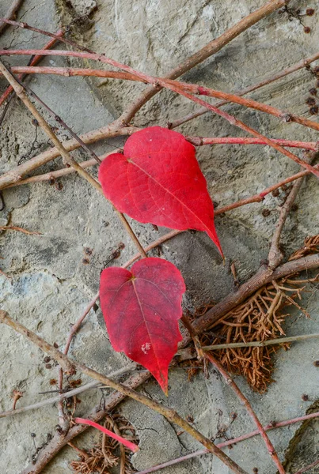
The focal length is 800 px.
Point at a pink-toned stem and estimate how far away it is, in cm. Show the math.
Position in the image: (248, 409)
Edges: (210, 352), (284, 472)
Apparent size = sqrt((284 - 210)^2 + (472 - 352)^2) = 141 px
Actual size: about 6.4 cm
Distance from the camera = focal length * actual size / apparent size = 800 * 6.4 / 141 = 36.3 cm
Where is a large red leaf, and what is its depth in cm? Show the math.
Position in the image: (144, 313)
Edges: (136, 262), (166, 392)
Apparent size = sqrt((166 - 136)^2 + (392 - 262)^2) = 133 px
Actual size: about 5.4 cm
Distance from the camera = focal length * actual size / apparent size = 800 * 5.4 / 133 = 32.5 cm
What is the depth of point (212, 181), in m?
0.369
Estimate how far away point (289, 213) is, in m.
0.367
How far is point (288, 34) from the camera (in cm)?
36.3
